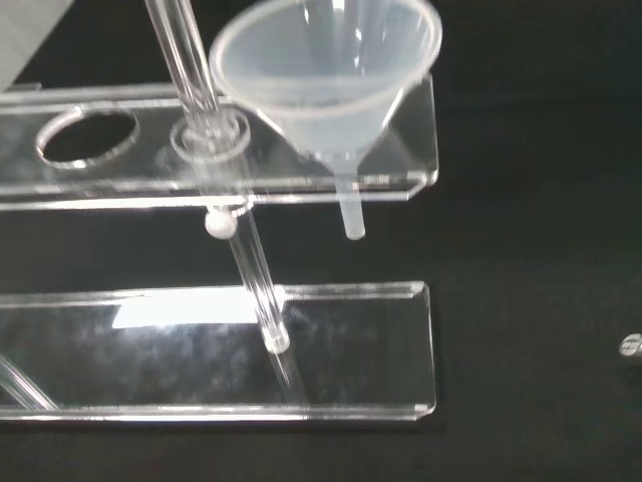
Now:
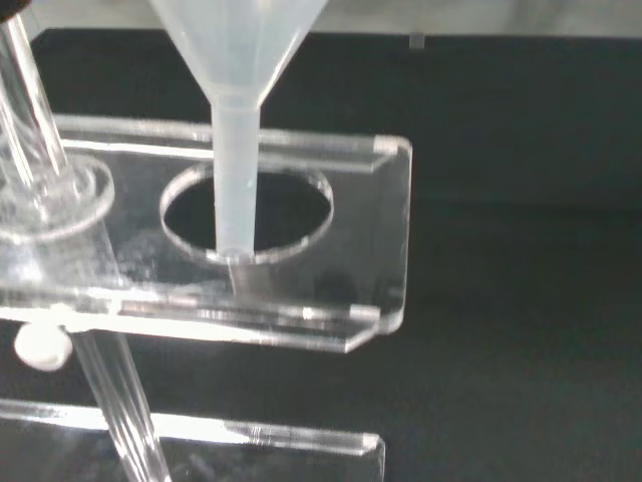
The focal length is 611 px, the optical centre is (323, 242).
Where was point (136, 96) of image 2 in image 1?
hidden
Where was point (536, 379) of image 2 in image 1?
[538, 229]
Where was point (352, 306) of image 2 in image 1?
[409, 172]
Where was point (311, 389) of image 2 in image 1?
[368, 258]
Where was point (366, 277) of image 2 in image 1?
[413, 156]
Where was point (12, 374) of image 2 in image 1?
[144, 274]
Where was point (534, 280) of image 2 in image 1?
[533, 155]
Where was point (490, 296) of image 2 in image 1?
[498, 173]
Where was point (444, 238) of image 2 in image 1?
[458, 131]
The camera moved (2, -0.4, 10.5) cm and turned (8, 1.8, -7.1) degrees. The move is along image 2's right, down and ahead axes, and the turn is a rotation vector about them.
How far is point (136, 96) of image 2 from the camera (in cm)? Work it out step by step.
In image 1: hidden, so can't triangulate
Estimated depth ≈ 61.0 cm
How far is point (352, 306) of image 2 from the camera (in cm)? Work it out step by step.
In image 1: (409, 172)
Lens distortion: small
Without the rotation = (409, 172) rotated by (-8, -1.8, 7.1) degrees = (392, 267)
Parallax in x = 392 − 352 = 40 px
Pixels from centre = 392 − 323 = 69 px
Depth = (focal length × move right − pixels from centre × move ahead) / parallax = (611 × 2 − 69 × 10.5) / 40 = (1222 − 724.5) / 40 = 497.5 / 40 = 12.4 cm
